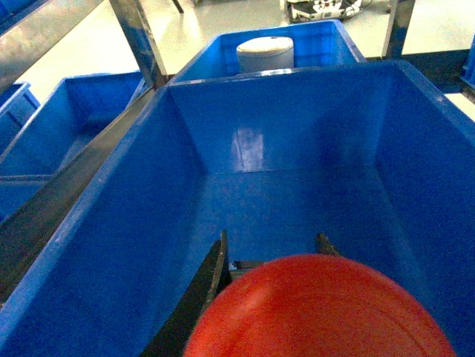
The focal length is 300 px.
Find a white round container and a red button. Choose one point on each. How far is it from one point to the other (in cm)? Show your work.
White round container: pixel (265, 54), depth ≈ 70.7 cm
Red button: pixel (320, 309), depth ≈ 6.0 cm
Offset in the image plane ≈ 33.3 cm
Depth offset = 70.7 - 6.0 = 64.7 cm
Distance = sqrt(offset in the image plane^2 + depth offset^2) = sqrt(33.3^2 + 64.7^2) = 72.8 cm
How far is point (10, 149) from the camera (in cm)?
83.3
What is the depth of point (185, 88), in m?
0.451
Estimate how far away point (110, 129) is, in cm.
67.9
